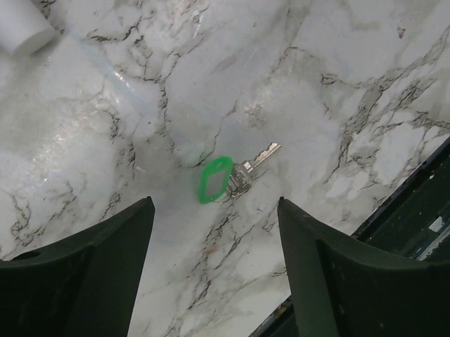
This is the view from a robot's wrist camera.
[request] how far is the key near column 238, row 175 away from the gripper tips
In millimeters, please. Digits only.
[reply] 58
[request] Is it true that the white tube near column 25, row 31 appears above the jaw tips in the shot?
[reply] yes
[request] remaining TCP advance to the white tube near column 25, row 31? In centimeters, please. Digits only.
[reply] 5.2
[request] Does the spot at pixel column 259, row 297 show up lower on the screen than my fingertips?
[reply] yes
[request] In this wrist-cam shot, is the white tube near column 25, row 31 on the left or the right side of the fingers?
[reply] left
